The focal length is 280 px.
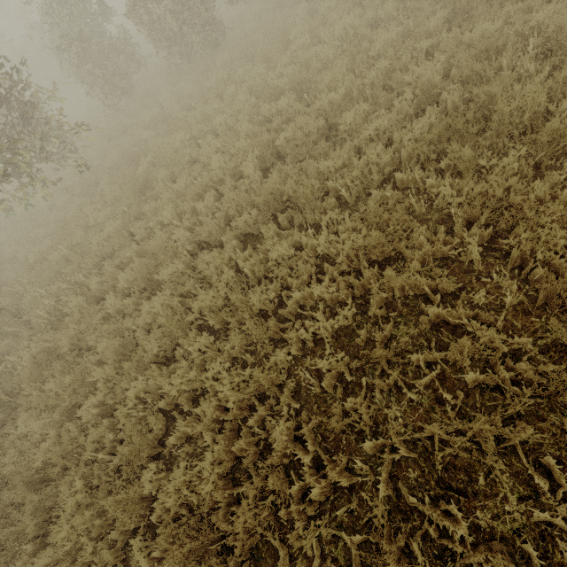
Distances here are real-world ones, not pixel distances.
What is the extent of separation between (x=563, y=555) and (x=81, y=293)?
9417 mm

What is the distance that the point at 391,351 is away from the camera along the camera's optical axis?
3.38 metres

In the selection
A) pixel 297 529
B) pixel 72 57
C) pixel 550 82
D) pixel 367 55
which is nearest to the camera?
pixel 297 529

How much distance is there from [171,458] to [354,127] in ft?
21.4

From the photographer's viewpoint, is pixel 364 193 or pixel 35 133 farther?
pixel 35 133

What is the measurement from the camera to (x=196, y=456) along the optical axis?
4.16 m

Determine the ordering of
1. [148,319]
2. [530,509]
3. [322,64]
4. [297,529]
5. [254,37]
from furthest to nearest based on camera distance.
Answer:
1. [254,37]
2. [322,64]
3. [148,319]
4. [297,529]
5. [530,509]

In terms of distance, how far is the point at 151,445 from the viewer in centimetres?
437

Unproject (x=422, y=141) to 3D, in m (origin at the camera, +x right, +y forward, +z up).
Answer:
(2.21, 4.51, 2.26)

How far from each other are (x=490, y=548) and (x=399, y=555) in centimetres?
77

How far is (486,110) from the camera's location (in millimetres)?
4363

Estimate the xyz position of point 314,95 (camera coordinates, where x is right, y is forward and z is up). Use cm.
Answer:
(79, 731, 485)

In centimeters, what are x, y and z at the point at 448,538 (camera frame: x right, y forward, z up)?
(155, 266, -239)

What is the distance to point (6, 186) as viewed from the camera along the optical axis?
16688 millimetres

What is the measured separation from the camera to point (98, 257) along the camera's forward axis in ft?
24.5

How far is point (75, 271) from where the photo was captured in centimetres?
789

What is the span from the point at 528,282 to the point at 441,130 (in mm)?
2480

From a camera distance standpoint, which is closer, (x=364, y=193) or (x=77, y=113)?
(x=364, y=193)

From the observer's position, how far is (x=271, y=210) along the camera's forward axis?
5.53m

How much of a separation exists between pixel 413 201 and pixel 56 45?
15.8m

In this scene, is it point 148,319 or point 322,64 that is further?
point 322,64

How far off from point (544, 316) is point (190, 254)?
6.11 meters

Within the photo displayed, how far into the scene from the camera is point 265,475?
11.8 feet
